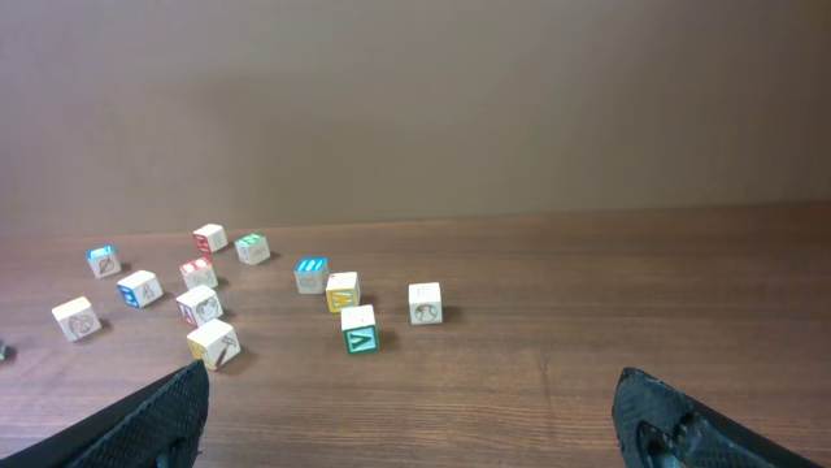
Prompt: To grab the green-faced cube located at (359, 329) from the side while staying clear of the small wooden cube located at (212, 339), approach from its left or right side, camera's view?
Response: Right.

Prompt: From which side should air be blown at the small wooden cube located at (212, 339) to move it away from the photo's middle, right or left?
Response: Right.

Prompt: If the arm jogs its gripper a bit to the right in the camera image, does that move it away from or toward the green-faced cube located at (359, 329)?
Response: Away from.

